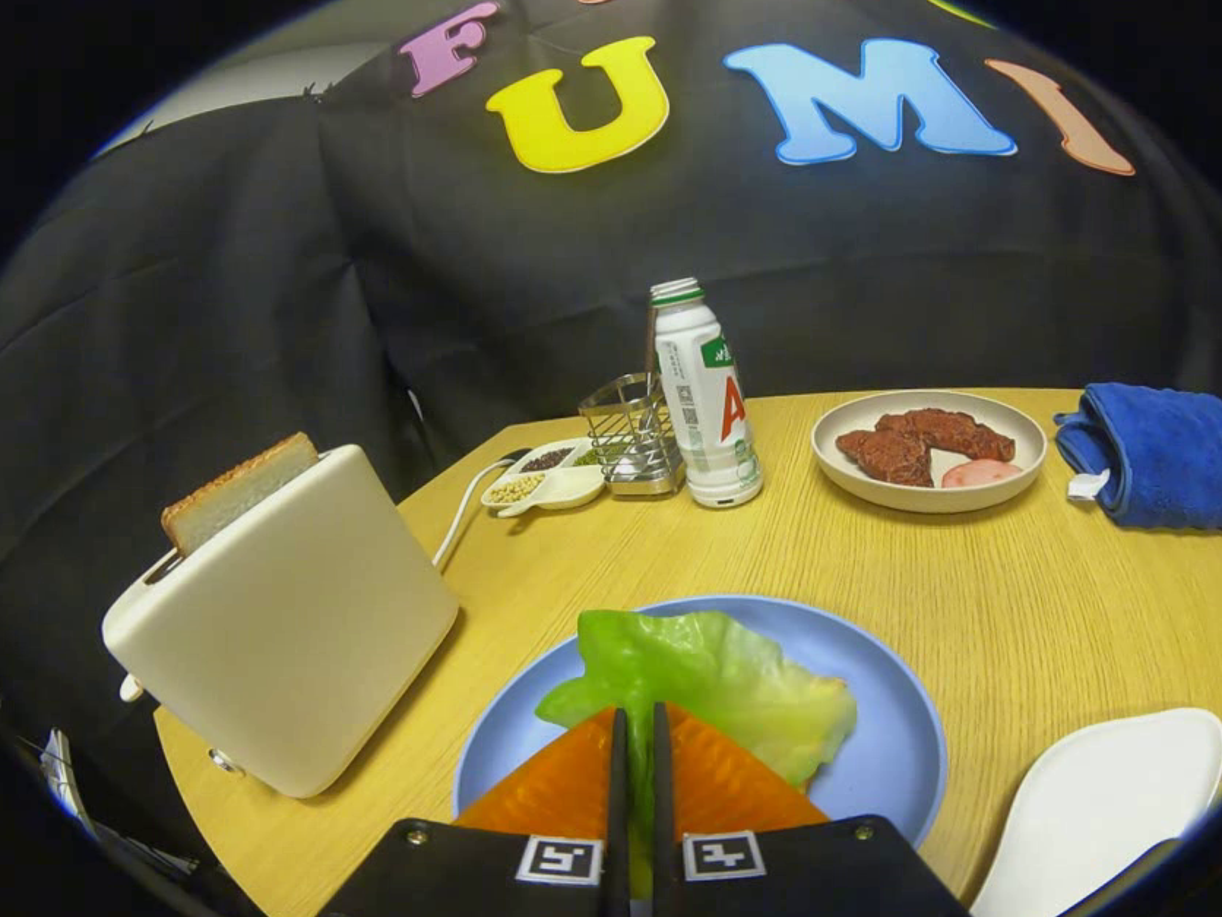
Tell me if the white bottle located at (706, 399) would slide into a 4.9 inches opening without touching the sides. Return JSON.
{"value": true}
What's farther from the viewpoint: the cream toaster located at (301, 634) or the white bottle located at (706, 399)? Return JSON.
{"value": "white bottle"}
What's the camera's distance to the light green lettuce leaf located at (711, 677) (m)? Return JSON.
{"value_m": 0.15}
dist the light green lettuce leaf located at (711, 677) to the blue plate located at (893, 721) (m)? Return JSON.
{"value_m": 0.09}
